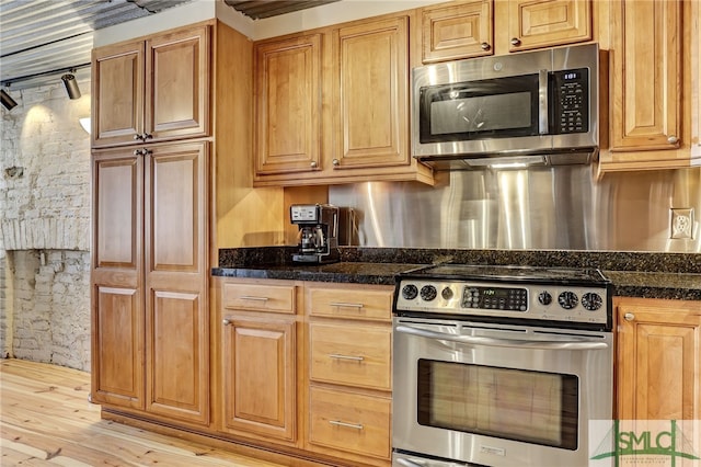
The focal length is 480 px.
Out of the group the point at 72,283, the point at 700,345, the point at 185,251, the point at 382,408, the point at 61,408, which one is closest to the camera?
the point at 700,345

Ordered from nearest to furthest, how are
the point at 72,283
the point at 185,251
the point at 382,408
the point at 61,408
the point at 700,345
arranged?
the point at 700,345 → the point at 382,408 → the point at 185,251 → the point at 61,408 → the point at 72,283

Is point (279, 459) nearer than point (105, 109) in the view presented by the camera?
Yes

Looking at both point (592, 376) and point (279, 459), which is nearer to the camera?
point (592, 376)

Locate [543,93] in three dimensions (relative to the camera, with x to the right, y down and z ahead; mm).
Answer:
(845, -611, 2096)

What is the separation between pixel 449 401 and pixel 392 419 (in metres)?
0.27

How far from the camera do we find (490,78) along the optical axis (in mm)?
2205

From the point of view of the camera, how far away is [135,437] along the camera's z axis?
2.71 meters

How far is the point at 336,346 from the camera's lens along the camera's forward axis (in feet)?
7.38

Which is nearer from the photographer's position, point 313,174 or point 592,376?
point 592,376

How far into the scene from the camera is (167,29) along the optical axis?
8.97 feet

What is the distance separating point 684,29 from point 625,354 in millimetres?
1362

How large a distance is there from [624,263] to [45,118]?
464 centimetres

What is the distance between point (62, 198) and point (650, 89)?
4310 mm

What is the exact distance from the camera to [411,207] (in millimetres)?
2824

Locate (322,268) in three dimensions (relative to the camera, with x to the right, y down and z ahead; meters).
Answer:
(-0.15, 0.18, 2.50)

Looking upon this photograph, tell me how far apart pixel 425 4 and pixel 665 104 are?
1198 millimetres

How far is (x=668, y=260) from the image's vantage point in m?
2.28

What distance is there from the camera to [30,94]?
4.38 m

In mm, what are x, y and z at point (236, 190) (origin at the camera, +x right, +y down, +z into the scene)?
(-648, -245, 2715)

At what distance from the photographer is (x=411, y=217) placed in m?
2.82

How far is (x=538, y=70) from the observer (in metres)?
2.12

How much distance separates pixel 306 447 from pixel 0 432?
6.28 ft
